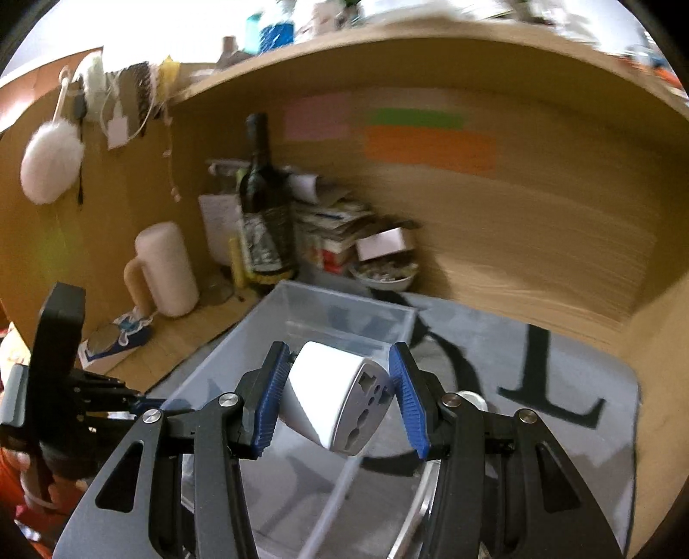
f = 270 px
How far into the scene is the spot at pixel (454,330), counting from the camera?
A) 75 cm
B) 34 cm
Answer:
B
How far into the scene is the spot at pixel (395,260), counting from the camera?
A) 41 cm
B) 22 cm
Answer:
A
How far into the scene is the spot at pixel (372,397), counting from the camera?
A) 5 cm
B) 10 cm
C) 19 cm
Answer:
B
How far into the scene is the spot at pixel (373,203), counting from the camera?
A) 88 cm
B) 45 cm
Answer:
B
How far into the scene is the spot at pixel (322,367), counting from the camera?
A) 17 cm
B) 5 cm
C) 9 cm
Answer:
C
How far into the scene is the spot at pixel (385,112), counting from the camera?
A) 139 cm
B) 35 cm
C) 276 cm
D) 70 cm
Answer:
B
What's the camera depth reading for the spot at pixel (200,384)?
A) 21 cm
B) 31 cm
C) 14 cm
D) 10 cm
Answer:
A
